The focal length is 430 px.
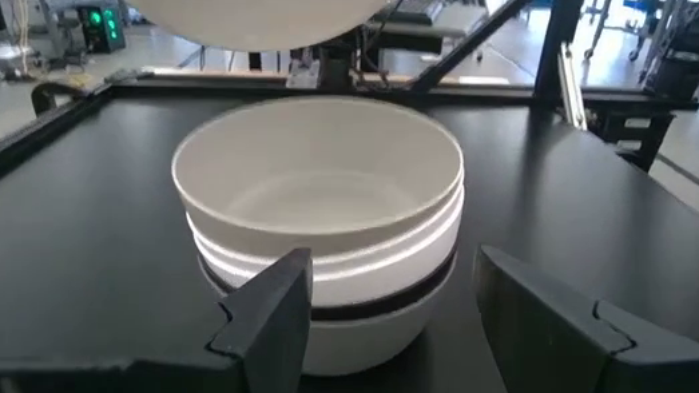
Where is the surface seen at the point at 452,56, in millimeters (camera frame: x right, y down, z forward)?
(172, -233, 716)

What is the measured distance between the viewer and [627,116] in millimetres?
748

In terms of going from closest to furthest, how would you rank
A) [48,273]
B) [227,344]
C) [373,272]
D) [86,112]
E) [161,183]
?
[227,344] → [373,272] → [48,273] → [161,183] → [86,112]

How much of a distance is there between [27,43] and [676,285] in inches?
229.08

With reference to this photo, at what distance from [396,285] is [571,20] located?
2.168 feet

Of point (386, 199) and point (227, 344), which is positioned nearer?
point (227, 344)

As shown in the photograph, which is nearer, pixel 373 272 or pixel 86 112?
pixel 373 272

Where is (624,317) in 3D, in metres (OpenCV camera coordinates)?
(0.043, 0.019, 0.066)

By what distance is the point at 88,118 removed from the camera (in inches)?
24.29

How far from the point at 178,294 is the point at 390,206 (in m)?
0.166

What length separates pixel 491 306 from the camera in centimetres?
9.3

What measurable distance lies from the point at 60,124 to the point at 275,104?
44.8cm

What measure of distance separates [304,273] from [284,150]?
0.721ft

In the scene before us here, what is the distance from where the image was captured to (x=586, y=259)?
361mm

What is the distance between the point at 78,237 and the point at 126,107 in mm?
354

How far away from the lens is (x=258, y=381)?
0.066 m

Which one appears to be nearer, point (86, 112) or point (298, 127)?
point (298, 127)

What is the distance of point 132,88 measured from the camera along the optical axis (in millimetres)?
720

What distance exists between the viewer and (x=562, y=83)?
686mm

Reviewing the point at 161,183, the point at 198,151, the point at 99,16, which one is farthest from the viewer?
the point at 99,16

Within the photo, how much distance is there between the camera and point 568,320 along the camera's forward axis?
2.59 inches

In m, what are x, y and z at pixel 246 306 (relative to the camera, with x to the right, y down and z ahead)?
(-0.018, 0.019, 0.074)

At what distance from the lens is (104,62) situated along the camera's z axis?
15.035 ft
